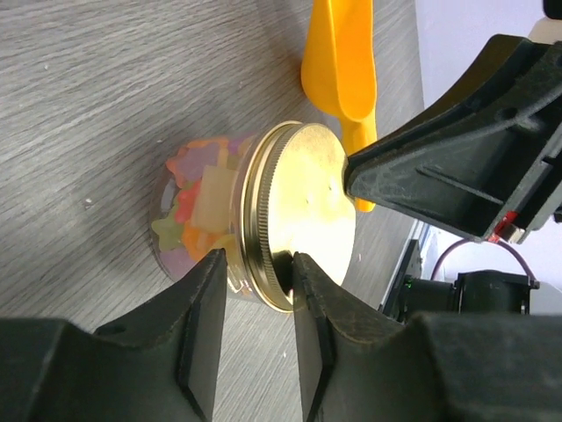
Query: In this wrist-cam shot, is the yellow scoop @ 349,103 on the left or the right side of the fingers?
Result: Right.
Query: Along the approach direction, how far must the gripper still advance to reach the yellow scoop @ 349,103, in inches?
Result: 6 inches.
